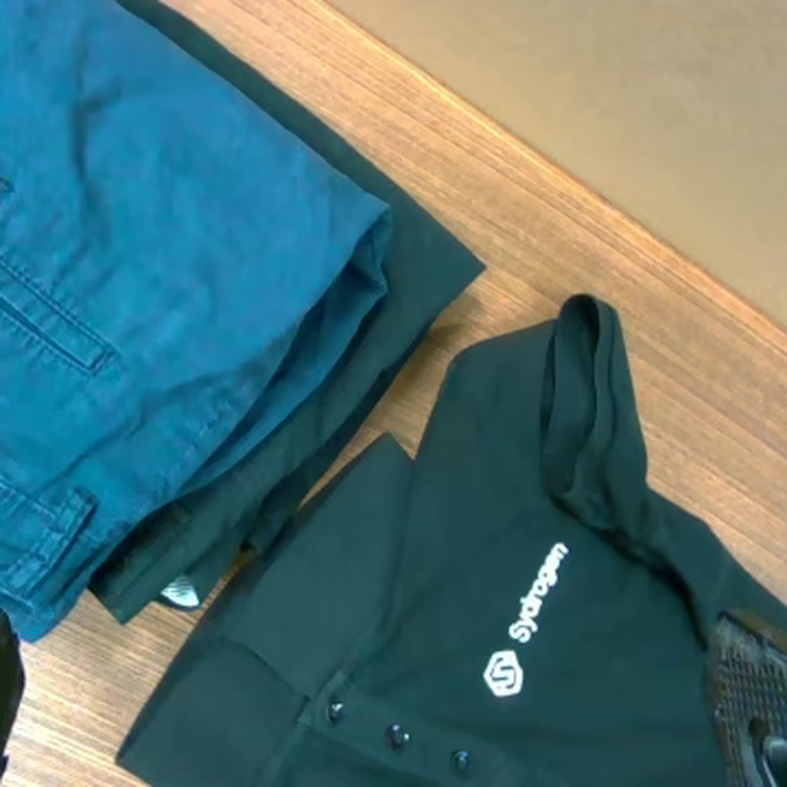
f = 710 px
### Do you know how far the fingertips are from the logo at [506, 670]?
32.7 cm

